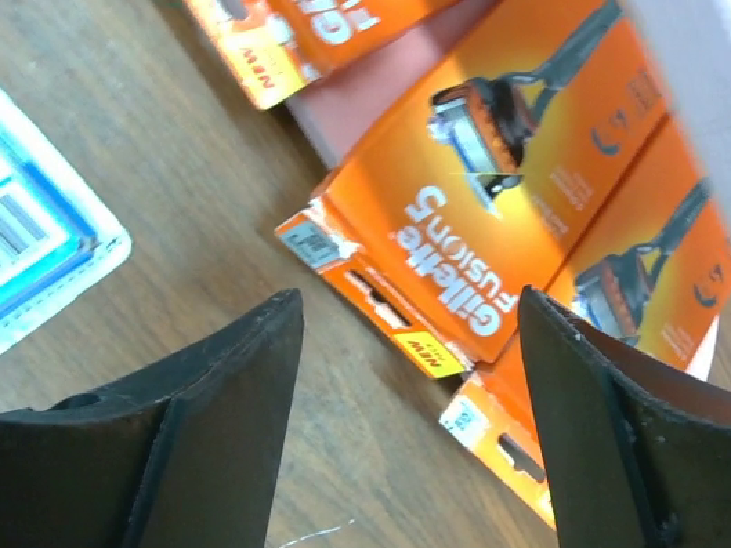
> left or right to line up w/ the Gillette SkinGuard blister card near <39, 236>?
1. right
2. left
2
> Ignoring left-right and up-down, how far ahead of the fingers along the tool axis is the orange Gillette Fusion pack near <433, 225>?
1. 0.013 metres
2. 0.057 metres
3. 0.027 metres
2
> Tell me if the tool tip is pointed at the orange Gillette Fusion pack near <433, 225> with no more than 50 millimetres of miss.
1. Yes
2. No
1
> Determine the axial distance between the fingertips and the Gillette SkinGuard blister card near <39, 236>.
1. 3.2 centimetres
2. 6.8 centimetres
1
